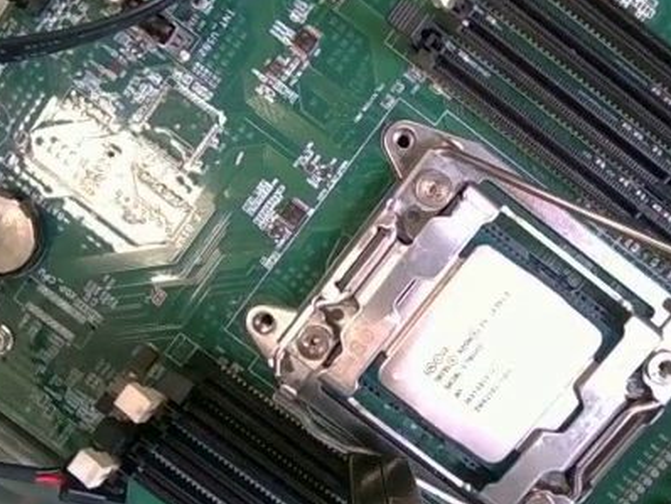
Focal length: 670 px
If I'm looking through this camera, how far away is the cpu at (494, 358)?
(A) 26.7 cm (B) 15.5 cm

(B)

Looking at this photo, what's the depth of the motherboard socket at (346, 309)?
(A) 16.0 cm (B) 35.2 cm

(A)

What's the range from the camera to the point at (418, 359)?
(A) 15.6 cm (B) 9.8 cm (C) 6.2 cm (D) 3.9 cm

(A)

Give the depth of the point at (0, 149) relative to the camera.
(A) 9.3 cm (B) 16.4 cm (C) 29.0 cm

(B)

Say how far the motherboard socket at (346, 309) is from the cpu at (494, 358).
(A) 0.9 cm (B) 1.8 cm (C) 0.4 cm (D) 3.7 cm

(D)

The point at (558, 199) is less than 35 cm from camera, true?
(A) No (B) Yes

(B)

